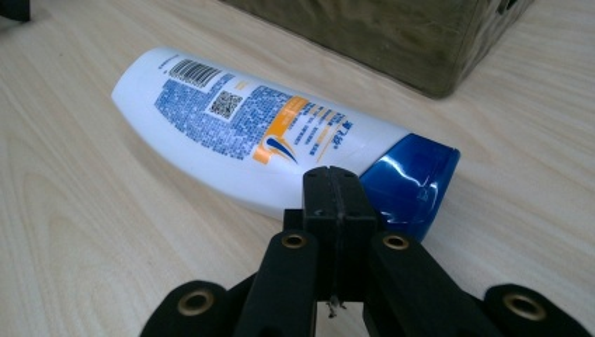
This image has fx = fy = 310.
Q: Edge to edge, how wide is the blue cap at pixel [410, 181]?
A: 0.023 m
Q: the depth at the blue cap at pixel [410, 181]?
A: 0.091 m
